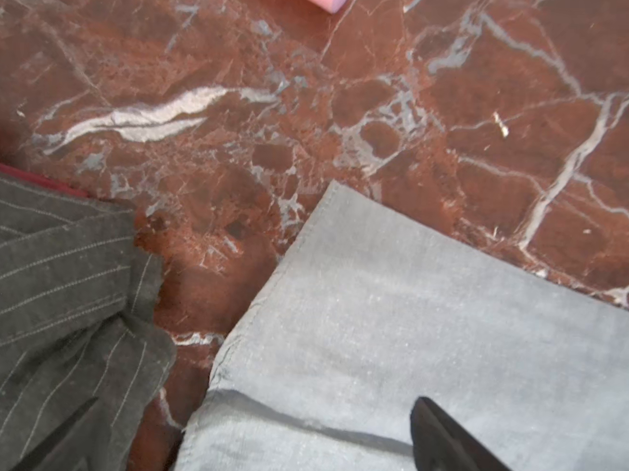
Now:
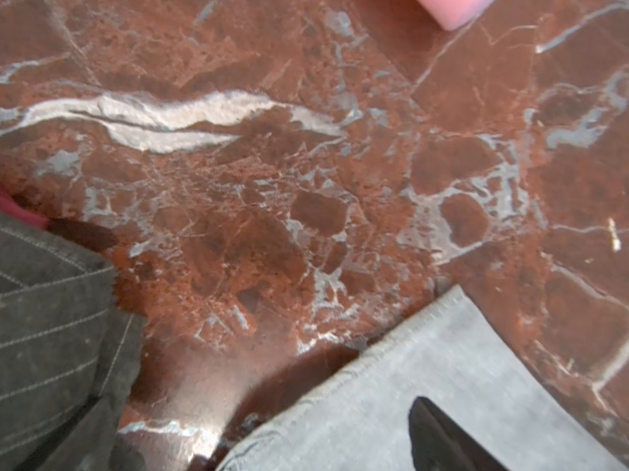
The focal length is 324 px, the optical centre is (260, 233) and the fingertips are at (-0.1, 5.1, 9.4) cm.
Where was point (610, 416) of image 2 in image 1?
[542, 268]
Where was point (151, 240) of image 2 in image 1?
[159, 201]
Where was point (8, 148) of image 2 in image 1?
[57, 160]
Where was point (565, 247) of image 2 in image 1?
[465, 141]
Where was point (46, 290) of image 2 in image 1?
[92, 220]
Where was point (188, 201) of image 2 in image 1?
[180, 169]
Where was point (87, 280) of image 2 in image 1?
[117, 215]
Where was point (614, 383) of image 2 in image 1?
[537, 240]
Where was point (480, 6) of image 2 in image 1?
out of view
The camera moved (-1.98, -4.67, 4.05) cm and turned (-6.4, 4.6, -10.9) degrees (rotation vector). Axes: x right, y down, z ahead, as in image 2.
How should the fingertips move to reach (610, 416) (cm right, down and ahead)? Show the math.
Same point in image 1: (542, 268)
Lens distortion: small
With the camera's turn undone = (542, 268) rotated by (6.4, -4.6, 10.9) degrees = (489, 277)
Parallax in y = 277 - 416 = -139 px
Pixels from centre = 277 - 233 = 44 px
Depth = (focal length * move down - pixels from centre * move ahead) / parallax = (324 * (-4.67) - 44 * 4.05) / (-139) = (-1513.08 - 178.2) / (-139) = -1691.28 / (-139) = 12.2 cm
Right of the camera ≈ 13.2 cm
Down from the camera ≈ 6.5 cm
From the fingertips = (right, down, depth) - fingertips = (13.2, 6.5, 12.2) - (-0.1, 5.1, 9.4) = (13.3, 1.4, 2.8) cm
Between the fingers? no
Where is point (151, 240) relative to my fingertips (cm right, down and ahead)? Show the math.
Same point in image 1: (159, 201)
Lens distortion: small
With the camera's turn undone = (159, 201) rotated by (6.4, -4.6, 10.9) degrees = (139, 140)
Parallax in y = 140 - 240 = -100 px
Pixels from centre = 140 - 233 = -93 px
Depth = (focal length * move down - pixels from centre * move ahead) / parallax = (324 * (-4.67) - (-93) * 4.05) / (-100) = (-1513.08 - (-376.65)) / (-100) = -1136.43 / (-100) = 11.4 cm
Right of the camera = (x - centre x) * depth / focal length = (151 - 260) * 11.4 / 324 = -3.8 cm
Down from the camera = (y - centre y) * depth / focal length = (240 - 233) * 11.4 / 324 = 0.2 cm
From the fingertips = (right, down, depth) - fingertips = (-3.8, 0.2, 11.4) - (-0.1, 5.1, 9.4) = (-3.7, -4.9, 2.0) cm
Between the fingers? no
